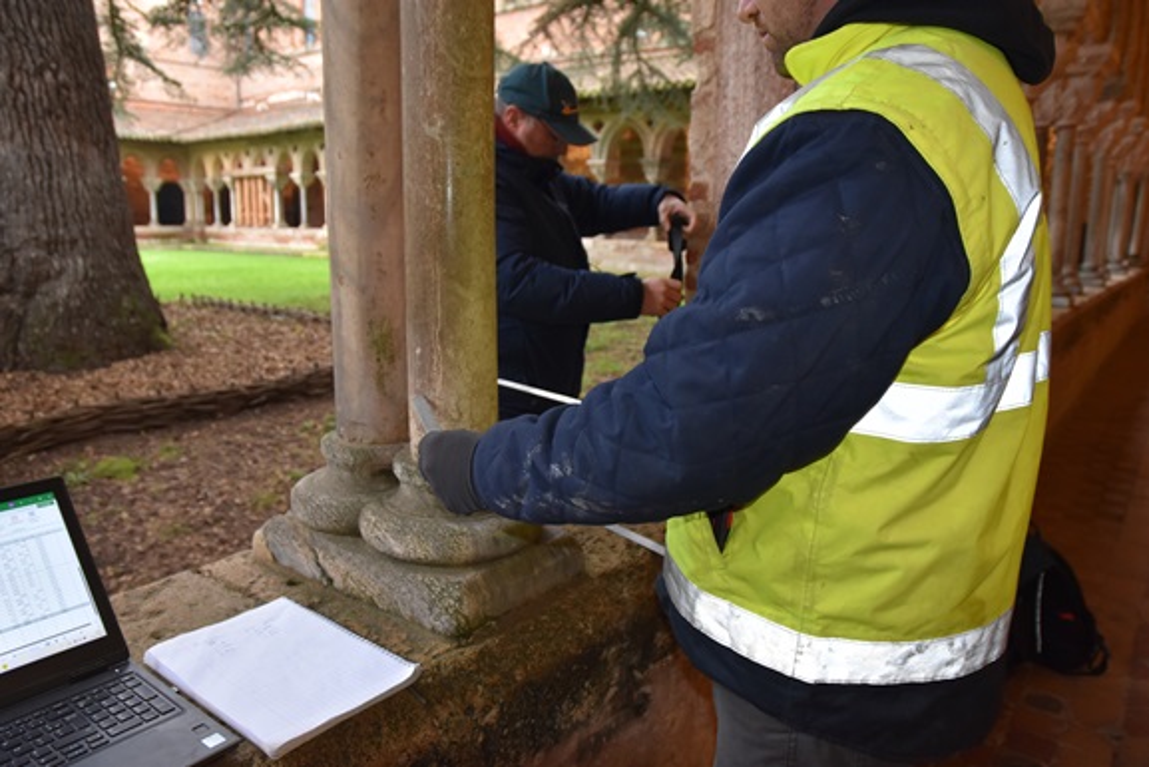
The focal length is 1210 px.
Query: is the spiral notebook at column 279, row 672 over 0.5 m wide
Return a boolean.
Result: false
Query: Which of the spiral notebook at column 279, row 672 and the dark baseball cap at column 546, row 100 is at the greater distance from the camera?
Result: dark baseball cap
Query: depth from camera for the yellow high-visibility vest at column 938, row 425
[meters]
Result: 1.25
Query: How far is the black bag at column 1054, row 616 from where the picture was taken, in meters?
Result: 2.63
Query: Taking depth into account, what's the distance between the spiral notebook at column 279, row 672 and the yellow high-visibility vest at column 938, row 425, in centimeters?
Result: 88
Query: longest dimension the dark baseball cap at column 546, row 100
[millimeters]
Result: 211
